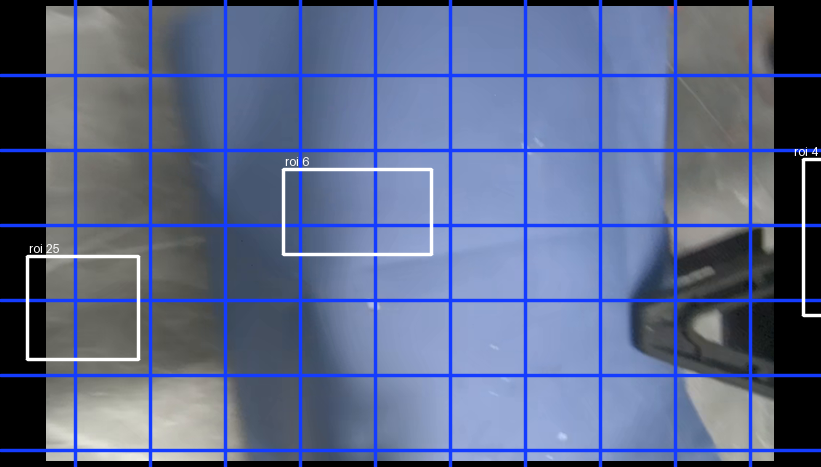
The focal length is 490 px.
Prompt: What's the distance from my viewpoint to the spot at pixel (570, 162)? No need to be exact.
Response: About 0.15 m

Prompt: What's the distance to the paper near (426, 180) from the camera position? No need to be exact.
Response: About 0.13 m

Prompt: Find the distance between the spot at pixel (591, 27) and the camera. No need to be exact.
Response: About 0.16 m

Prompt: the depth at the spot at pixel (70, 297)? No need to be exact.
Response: About 0.14 m

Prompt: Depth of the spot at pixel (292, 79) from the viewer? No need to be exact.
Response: About 0.13 m

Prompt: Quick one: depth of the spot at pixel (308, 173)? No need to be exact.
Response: About 0.12 m

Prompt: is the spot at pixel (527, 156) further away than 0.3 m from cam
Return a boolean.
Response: False

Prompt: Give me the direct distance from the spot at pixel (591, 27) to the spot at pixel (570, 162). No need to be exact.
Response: About 0.04 m

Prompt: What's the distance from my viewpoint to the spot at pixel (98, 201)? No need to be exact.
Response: About 0.15 m

